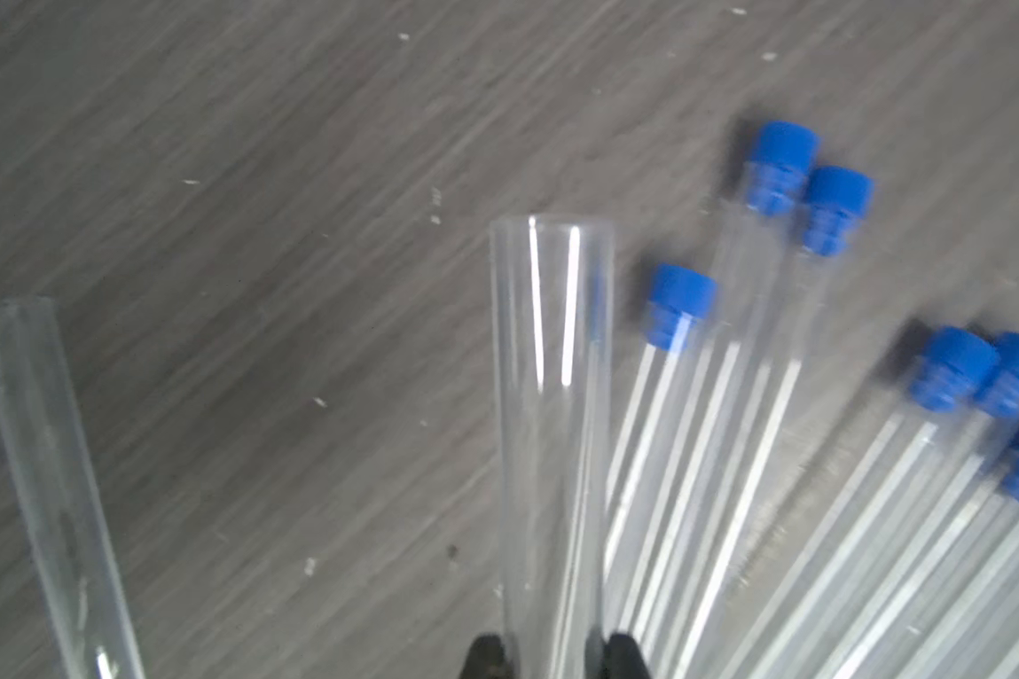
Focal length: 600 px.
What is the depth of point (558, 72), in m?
0.16
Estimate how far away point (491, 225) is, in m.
0.16
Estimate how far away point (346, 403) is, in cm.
16.1
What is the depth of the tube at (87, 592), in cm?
14.8
